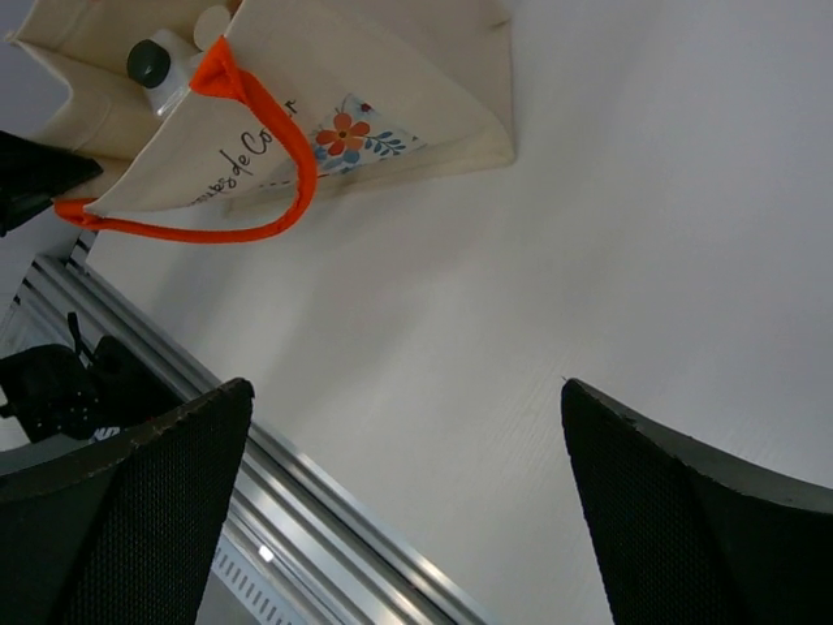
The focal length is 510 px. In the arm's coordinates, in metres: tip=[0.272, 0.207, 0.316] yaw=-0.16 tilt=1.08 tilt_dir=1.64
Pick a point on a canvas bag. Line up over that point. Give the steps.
Canvas bag: at (359, 91)
Where the gripper would land: (548, 396)
Gap right in the picture ≈ -0.091 m
Gap up in the picture ≈ 0.196 m
Picture right, in the arm's axes = (cos(yaw), sin(yaw)) = (cos(-0.16), sin(-0.16)) = (0.987, -0.159)
Picture up, in the arm's axes = (-sin(yaw), cos(yaw)) = (0.159, 0.987)
Move = gap right * picture right + gap up * picture up = -0.091 * (0.987, -0.159) + 0.196 * (0.159, 0.987) = (-0.059, 0.208) m
Goal = tip + move = (0.272, 0.207) + (-0.059, 0.208) = (0.213, 0.415) m
Distance to move = sqrt((-0.059)^2 + 0.208^2) = 0.216 m
Already lined up (within 0.02 m)? 0.216 >= 0.02, so no
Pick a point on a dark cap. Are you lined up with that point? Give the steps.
Dark cap: at (149, 59)
Where the gripper would land: (548, 396)
Gap right in the picture ≈ -0.283 m
Gap up in the picture ≈ 0.267 m
Picture right, in the arm's axes = (cos(yaw), sin(yaw)) = (cos(-0.16), sin(-0.16)) = (0.987, -0.159)
Picture up, in the arm's axes = (-sin(yaw), cos(yaw)) = (0.159, 0.987)
Move = gap right * picture right + gap up * picture up = -0.283 * (0.987, -0.159) + 0.267 * (0.159, 0.987) = (-0.237, 0.309) m
Goal = tip + move = (0.272, 0.207) + (-0.237, 0.309) = (0.035, 0.516) m
Distance to move = sqrt((-0.237)^2 + 0.309^2) = 0.389 m
Lined up (within 0.02 m)? 0.389 >= 0.02, so no
